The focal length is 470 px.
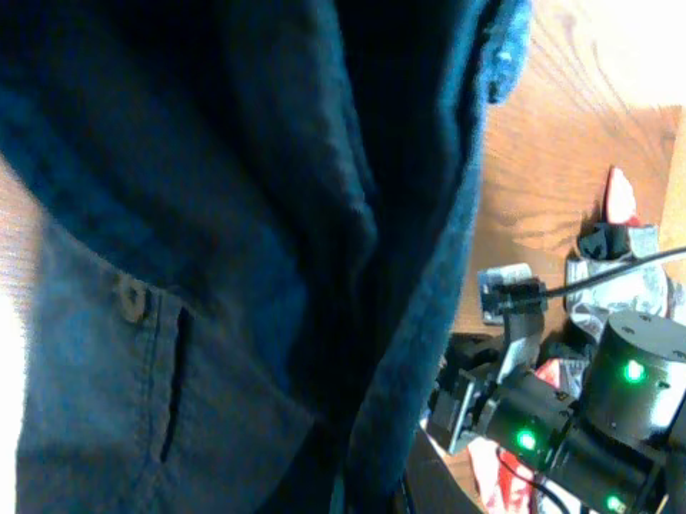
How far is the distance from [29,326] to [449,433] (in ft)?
0.85

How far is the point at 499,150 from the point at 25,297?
42.5 cm

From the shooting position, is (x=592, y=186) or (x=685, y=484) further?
(x=592, y=186)

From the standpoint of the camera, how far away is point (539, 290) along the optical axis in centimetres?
31.8

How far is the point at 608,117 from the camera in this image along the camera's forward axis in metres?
0.64

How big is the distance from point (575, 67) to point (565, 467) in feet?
1.60

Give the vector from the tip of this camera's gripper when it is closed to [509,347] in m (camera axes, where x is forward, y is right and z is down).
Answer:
(0.218, 0.111, 0.028)

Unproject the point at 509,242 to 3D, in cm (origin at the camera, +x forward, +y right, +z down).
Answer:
(51.6, 18.9, -1.7)

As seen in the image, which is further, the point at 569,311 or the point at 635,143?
the point at 635,143

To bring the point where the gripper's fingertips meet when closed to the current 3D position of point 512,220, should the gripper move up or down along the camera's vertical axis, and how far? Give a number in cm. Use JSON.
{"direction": "up", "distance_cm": 7.5}

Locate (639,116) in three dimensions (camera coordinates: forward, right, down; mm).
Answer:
(712, 474, -225)

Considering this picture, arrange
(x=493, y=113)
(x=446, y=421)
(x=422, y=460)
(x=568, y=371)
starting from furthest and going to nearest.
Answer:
(x=568, y=371) → (x=493, y=113) → (x=446, y=421) → (x=422, y=460)

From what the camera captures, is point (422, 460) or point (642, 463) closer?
point (422, 460)

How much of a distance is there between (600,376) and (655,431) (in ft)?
0.12

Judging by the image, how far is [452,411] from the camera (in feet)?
1.03

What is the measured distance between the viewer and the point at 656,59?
2.303 feet

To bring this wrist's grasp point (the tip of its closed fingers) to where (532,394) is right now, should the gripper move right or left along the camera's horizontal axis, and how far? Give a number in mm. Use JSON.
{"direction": "right", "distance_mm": 125}

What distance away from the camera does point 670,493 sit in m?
0.23

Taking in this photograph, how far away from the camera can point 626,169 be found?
0.71m

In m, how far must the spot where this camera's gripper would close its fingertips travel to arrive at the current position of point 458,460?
0.46

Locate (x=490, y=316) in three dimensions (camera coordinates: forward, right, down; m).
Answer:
(0.316, 0.103, 0.041)

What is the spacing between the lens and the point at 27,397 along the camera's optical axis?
9.34 inches

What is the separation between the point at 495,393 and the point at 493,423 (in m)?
0.02

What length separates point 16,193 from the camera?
232 mm

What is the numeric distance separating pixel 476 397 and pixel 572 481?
0.07m

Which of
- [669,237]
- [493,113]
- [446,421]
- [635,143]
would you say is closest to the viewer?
[446,421]

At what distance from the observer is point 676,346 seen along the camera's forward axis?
0.778ft
